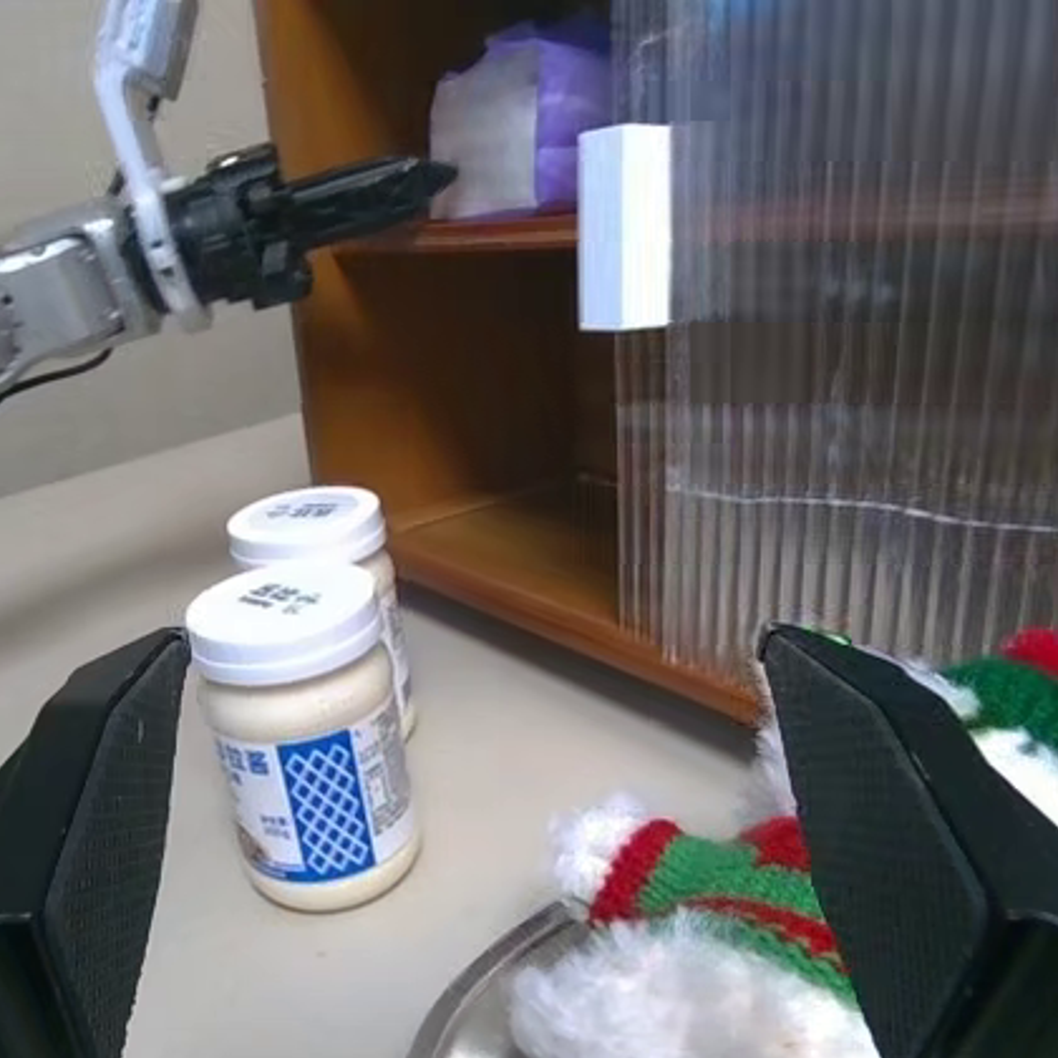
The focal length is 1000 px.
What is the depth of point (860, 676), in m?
0.094
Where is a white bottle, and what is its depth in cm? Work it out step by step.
Pixel: (298, 693)
Edge pixels: (276, 567), (333, 907)
Apparent span = sqrt((333 - 276)^2 + (907 - 567)^2) = 345 px
Real span: about 10.5 cm
Depth = focal length * real span / apparent span = 1000 * 10.5 / 345 = 30.4 cm
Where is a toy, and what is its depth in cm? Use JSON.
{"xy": [706, 976], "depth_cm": 18.0}
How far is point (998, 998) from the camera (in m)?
0.070
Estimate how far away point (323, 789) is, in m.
0.288
